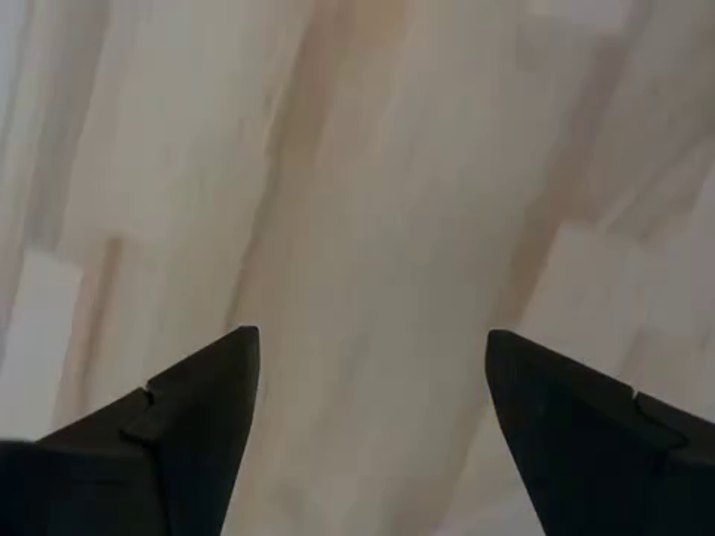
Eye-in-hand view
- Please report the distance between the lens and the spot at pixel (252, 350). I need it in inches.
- 4.0 inches
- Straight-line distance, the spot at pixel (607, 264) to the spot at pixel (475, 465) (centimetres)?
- 12.0 centimetres
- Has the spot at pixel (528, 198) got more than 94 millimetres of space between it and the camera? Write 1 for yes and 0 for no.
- 1
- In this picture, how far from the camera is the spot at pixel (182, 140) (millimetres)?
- 260 millimetres
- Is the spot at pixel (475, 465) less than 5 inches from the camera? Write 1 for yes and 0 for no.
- 0
